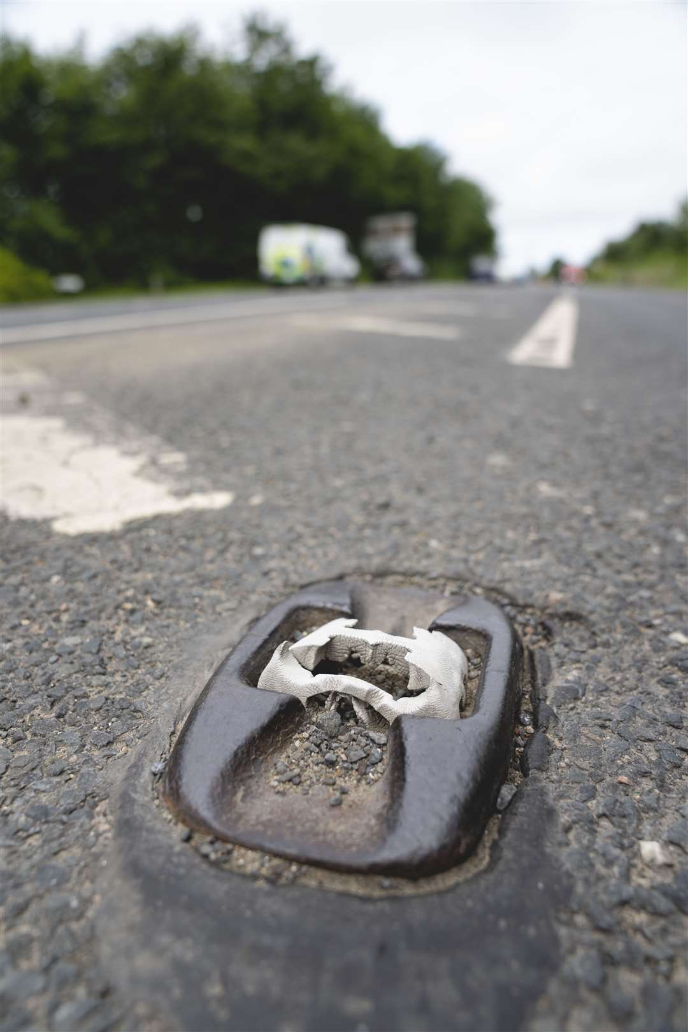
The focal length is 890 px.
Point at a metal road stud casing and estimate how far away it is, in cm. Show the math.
Position in the image: (416, 757)
Opposite edges: (163, 785), (516, 701)
Apparent size = sqrt((516 - 163)^2 + (785 - 701)^2) = 363 px
Real size: about 18.5 cm
Distance from the camera = focal length * real size / apparent size = 890 * 18.5 / 363 = 45.4 cm
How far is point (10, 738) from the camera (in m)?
0.469
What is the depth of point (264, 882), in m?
0.429
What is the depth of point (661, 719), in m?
0.478
